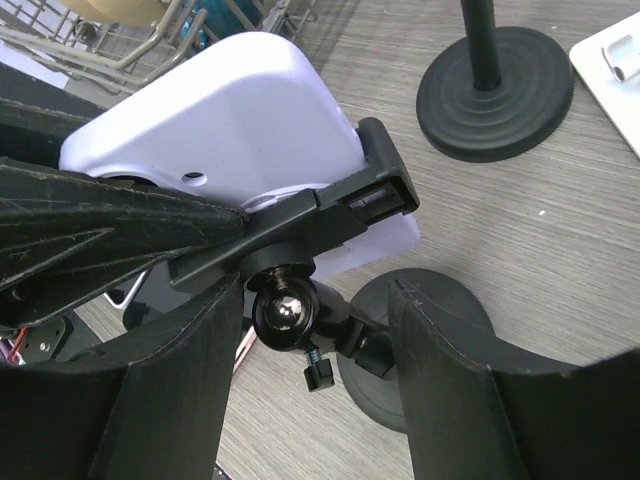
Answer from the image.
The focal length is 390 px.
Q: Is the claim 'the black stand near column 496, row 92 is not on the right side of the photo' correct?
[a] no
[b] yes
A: [a] no
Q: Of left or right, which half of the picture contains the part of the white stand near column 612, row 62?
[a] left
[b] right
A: [b] right
